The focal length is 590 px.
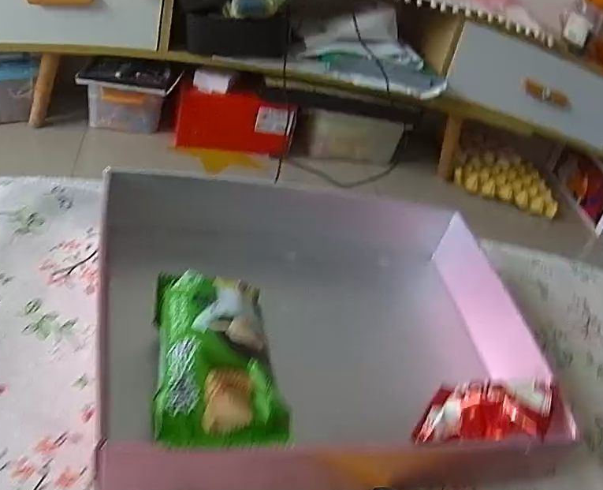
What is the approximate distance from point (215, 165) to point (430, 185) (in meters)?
0.477

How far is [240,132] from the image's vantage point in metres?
1.140

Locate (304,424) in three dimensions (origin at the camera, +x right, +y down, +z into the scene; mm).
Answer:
(3, 92, 293)

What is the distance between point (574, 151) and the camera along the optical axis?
1510 mm

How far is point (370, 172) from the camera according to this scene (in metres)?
1.242

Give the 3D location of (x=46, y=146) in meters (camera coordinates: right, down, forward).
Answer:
(-0.474, -0.203, 1.043)

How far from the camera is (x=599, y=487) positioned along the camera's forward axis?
0.321m

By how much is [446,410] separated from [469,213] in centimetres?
99.8

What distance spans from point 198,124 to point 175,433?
3.146 ft

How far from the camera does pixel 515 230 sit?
1256 mm

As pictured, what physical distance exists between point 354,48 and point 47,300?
2.951ft

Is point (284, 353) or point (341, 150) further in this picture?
point (341, 150)

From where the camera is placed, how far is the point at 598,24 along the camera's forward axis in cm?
115.0

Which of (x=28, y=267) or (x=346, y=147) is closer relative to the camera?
(x=28, y=267)

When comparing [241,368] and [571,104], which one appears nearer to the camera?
[241,368]

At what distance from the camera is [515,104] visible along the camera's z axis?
1.185 meters

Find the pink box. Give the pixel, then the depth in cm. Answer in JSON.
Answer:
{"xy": [336, 468], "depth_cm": 24.3}

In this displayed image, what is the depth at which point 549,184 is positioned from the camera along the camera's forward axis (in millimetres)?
1522
